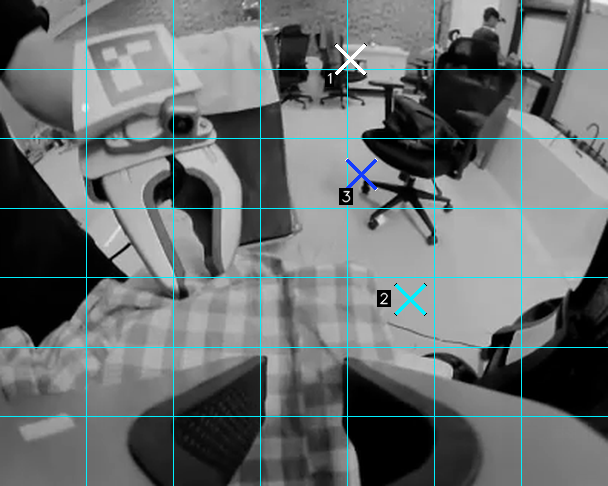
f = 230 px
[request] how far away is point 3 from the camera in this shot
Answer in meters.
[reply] 1.86 metres
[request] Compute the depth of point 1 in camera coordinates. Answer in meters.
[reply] 2.97 metres
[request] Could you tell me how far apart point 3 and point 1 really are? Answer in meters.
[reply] 2.52 metres
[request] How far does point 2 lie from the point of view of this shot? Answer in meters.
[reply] 1.11 metres
